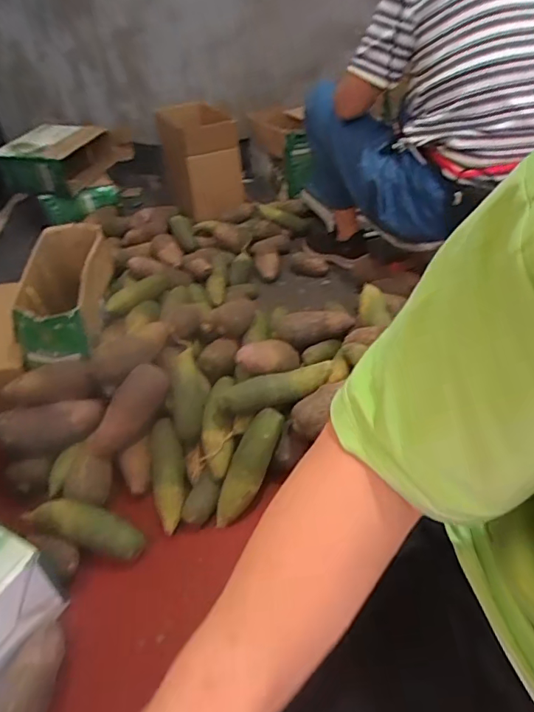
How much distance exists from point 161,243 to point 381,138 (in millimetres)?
685

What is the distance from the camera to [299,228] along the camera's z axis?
5.419 feet

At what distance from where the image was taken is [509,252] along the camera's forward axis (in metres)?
0.18

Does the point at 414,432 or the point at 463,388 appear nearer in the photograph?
the point at 463,388

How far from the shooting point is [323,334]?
99.4cm

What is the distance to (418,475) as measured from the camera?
240 mm

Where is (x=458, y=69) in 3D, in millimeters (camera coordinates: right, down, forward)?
(363, -544, 886)

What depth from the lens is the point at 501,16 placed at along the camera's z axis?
0.88 meters

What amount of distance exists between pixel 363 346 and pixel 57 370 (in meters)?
0.56

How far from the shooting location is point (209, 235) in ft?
4.98

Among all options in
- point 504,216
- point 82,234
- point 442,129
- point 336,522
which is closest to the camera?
point 504,216

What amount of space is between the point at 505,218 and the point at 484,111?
2.924ft

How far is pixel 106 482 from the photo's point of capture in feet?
2.76

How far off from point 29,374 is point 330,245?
36.80 inches

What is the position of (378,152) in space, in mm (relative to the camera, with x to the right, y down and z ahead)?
(251, -457, 1049)

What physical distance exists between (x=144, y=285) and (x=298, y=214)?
0.74m

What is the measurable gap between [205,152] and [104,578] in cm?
131.5

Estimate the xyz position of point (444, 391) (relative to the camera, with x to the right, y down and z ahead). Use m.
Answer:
(0.080, 0.016, 0.212)

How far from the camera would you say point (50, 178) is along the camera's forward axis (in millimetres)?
1687

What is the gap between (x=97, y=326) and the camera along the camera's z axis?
1079 millimetres

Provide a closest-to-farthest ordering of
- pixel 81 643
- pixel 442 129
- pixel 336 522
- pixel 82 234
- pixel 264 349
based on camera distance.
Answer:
1. pixel 336 522
2. pixel 81 643
3. pixel 264 349
4. pixel 442 129
5. pixel 82 234

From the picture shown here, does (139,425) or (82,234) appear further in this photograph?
(82,234)

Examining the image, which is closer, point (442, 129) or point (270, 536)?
point (270, 536)
